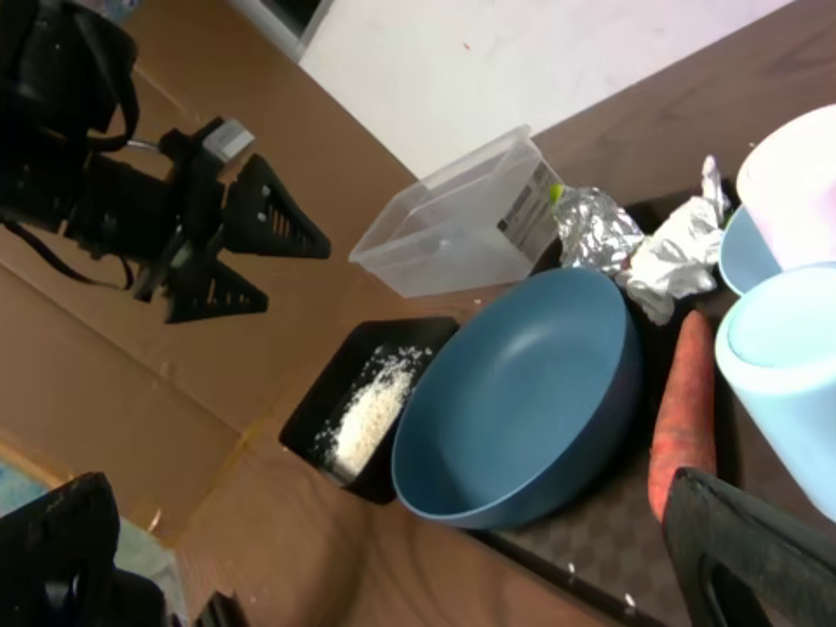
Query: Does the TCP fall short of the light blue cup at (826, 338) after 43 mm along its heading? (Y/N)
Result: Y
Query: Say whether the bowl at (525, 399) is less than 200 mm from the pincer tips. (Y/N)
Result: N
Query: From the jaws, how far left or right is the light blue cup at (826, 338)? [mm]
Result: 142 right
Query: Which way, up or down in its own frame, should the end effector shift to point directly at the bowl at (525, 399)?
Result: down
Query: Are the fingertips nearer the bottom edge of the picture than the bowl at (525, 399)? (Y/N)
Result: Y
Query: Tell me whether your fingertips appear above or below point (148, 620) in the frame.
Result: above
